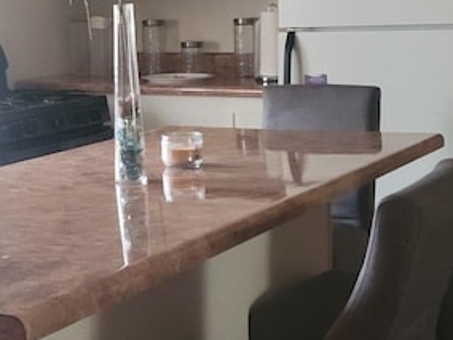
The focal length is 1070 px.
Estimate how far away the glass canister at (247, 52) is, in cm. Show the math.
Edge pixels: (245, 17), (245, 79)
True span ≈ 28.1 cm
Span in pixels = 79 - 17 = 62 px
Depth = focal length * true span / span in pixels = 1070 * 28.1 / 62 = 485.0 cm
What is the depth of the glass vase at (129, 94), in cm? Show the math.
Edge pixels: (123, 3), (131, 182)
True span ≈ 36.2 cm
Span in pixels = sqrt((131 - 123)^2 + (182 - 3)^2) = 179 px
Depth = focal length * true span / span in pixels = 1070 * 36.2 / 179 = 216.4 cm
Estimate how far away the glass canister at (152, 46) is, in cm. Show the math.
Edge pixels: (153, 18), (153, 75)
True span ≈ 26.8 cm
Span in pixels = 75 - 18 = 57 px
Depth = focal length * true span / span in pixels = 1070 * 26.8 / 57 = 503.1 cm
